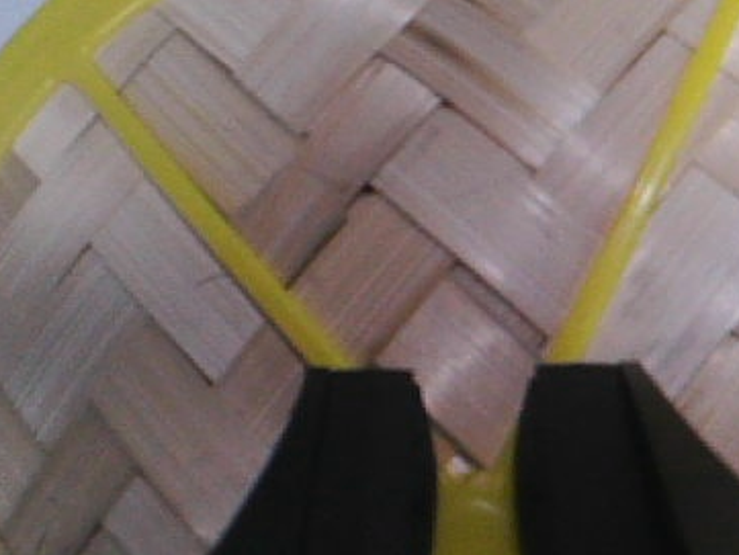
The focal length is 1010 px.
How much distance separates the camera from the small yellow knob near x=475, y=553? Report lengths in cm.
It's roughly 12.3 cm from the lens.
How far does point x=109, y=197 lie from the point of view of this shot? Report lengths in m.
It's about 0.155 m away.
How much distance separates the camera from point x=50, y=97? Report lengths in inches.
It's about 6.4 in away.
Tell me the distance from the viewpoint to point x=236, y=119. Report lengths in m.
Close to 0.153 m.
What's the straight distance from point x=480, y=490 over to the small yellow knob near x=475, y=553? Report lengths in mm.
Straight line: 7 mm.
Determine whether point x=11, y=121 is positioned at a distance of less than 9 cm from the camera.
No.
